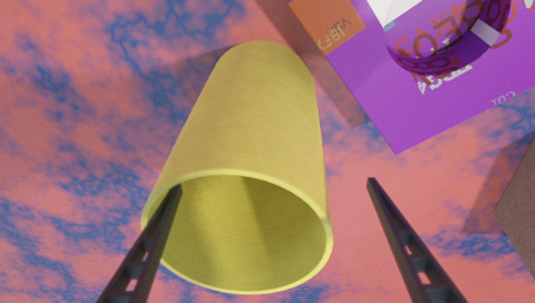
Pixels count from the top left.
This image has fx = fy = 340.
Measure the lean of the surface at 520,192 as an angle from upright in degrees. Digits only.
0
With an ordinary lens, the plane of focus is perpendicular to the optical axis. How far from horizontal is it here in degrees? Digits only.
37
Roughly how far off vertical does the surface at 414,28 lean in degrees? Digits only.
90
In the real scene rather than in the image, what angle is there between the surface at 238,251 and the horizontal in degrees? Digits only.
90
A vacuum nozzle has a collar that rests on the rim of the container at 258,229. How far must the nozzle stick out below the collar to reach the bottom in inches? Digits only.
4
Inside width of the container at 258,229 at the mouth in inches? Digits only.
2
